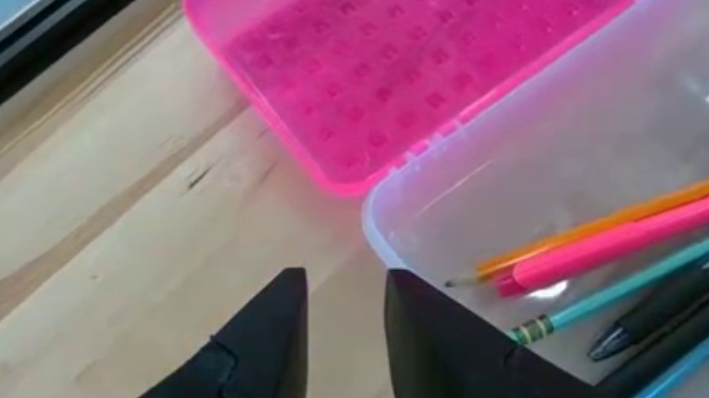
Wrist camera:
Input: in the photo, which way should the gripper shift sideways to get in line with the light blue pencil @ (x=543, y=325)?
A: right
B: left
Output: A: right
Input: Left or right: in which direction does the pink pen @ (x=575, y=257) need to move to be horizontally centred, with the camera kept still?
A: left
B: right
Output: A: left
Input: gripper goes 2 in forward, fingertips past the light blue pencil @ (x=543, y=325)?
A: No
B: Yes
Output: A: No
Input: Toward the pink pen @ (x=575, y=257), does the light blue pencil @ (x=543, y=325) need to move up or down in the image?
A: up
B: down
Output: A: up
